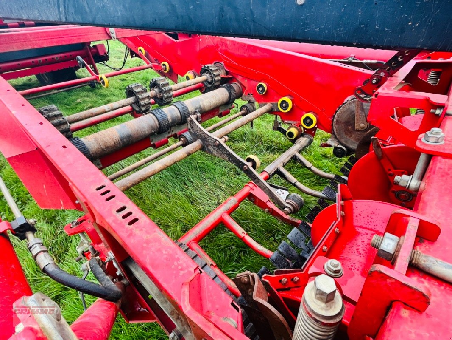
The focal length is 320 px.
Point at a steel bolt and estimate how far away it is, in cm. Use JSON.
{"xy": [325, 288], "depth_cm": 57.5}
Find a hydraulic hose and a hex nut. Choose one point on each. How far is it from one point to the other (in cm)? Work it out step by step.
Hydraulic hose: at (71, 279), depth ≈ 79.4 cm
Hex nut: at (388, 246), depth ≈ 60.2 cm
Offset across the image ≈ 69.6 cm
Depth offset = 79.4 − 60.2 = 19.2 cm
Distance = √(offset across the image² + depth offset²) = √(69.6² + 19.2²) = 72.2 cm
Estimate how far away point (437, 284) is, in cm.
58.2
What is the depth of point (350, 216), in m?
1.094
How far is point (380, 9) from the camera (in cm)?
59.7
